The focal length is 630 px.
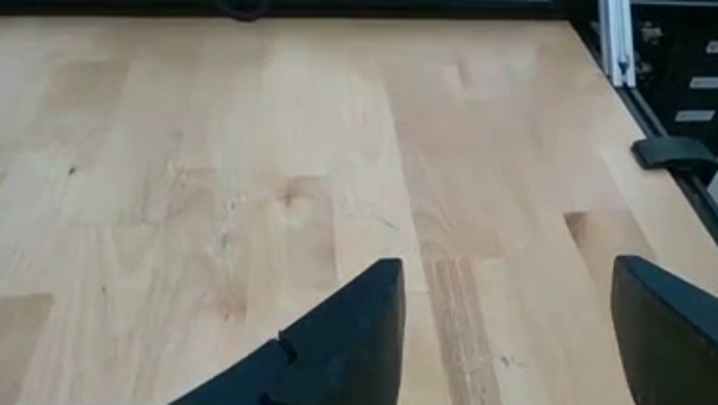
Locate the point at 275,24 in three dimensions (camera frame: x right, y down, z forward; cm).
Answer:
(-6.9, -15.1, 53.7)

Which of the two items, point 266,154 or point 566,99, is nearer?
point 266,154

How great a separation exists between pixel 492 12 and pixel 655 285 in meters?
0.509

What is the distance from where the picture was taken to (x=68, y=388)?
29.8cm

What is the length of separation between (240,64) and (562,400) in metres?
0.337

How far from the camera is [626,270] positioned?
0.097 m

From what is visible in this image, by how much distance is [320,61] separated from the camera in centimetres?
49.9

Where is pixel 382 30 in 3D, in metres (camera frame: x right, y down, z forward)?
(0.021, -0.149, 0.536)

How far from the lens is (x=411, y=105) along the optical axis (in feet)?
1.507

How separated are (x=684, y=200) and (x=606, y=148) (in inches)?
2.58

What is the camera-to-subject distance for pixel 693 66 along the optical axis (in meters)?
0.599

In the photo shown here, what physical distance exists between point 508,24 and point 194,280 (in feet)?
1.208

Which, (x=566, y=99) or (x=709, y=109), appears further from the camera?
(x=709, y=109)

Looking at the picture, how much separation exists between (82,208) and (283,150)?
120mm

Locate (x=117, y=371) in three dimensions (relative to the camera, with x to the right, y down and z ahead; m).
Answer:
(-0.107, 0.076, 0.304)

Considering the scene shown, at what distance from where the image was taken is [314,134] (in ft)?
1.416

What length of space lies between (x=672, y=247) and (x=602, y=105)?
0.148 meters

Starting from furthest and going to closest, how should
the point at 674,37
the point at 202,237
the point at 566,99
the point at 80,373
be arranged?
the point at 674,37 → the point at 566,99 → the point at 202,237 → the point at 80,373

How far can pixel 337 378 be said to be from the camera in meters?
0.068

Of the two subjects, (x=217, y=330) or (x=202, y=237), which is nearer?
(x=217, y=330)

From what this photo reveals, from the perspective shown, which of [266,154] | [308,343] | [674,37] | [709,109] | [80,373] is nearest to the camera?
[308,343]

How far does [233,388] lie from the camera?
66mm

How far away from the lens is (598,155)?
0.421 meters
